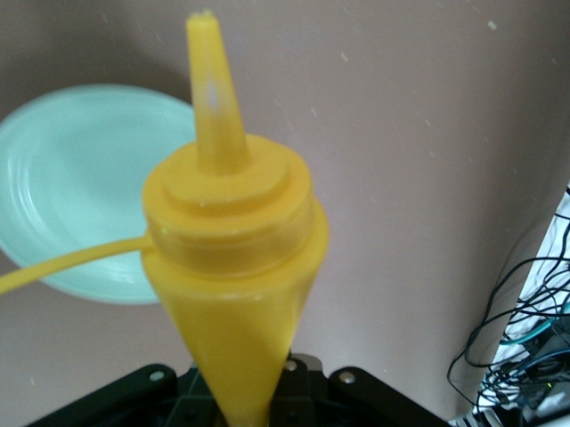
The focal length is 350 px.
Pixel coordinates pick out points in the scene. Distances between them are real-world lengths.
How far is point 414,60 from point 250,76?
135mm

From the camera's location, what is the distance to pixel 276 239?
0.108 meters

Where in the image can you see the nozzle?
[214, 90]

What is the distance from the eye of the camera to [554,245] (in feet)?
1.657

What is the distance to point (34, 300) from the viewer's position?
328 millimetres

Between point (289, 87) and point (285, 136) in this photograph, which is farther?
point (285, 136)

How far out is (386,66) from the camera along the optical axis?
0.907 ft

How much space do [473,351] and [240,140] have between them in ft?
2.372

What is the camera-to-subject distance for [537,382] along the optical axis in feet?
2.472

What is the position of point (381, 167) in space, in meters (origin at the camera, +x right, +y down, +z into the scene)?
(0.092, -0.046, 0.337)

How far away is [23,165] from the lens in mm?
240

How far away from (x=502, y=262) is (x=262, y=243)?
511mm

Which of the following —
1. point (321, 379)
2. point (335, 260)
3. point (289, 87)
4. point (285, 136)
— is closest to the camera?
point (321, 379)

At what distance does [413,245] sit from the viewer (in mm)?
420

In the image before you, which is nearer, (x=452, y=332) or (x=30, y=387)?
(x=30, y=387)

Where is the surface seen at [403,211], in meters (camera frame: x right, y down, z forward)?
(0.128, -0.004, 0.380)

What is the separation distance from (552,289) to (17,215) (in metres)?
0.747

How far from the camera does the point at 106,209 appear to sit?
0.929ft
